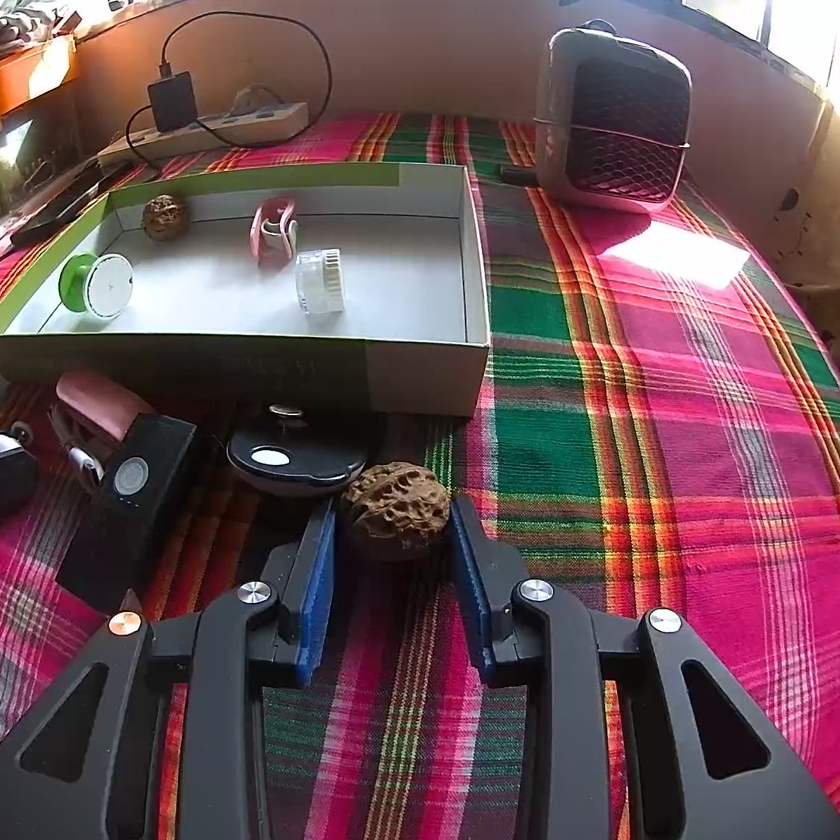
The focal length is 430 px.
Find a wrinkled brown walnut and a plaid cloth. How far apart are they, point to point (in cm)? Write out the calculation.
Wrinkled brown walnut: at (396, 510), depth ≈ 10.8 cm
Plaid cloth: at (674, 464), depth ≈ 13.7 cm
Gap in the image plane ≈ 10.6 cm
Depth gap = 13.7 − 10.8 = 2.9 cm
Distance = √(gap in the image plane² + depth gap²) = √(10.6² + 2.9²) = 11.0 cm
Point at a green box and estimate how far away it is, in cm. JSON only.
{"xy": [224, 355], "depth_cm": 13.7}
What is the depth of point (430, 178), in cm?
22.0
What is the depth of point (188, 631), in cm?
6.9
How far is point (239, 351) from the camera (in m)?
0.134
